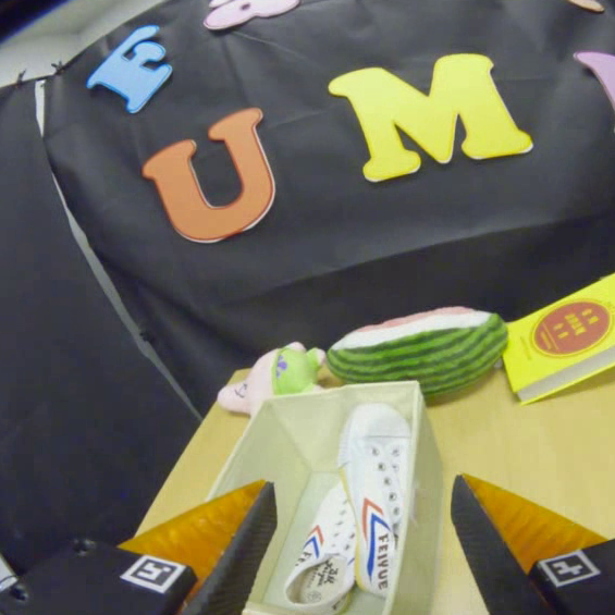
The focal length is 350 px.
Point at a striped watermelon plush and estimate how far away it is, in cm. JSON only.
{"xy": [437, 347], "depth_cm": 50.2}
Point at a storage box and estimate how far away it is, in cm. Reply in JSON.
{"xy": [286, 447], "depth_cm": 40.8}
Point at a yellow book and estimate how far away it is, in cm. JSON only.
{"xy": [595, 328], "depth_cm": 45.5}
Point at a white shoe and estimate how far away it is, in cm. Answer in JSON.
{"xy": [373, 451], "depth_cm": 31.9}
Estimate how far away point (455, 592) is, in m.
0.269
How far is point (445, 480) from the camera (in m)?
0.414
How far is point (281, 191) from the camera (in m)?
0.677
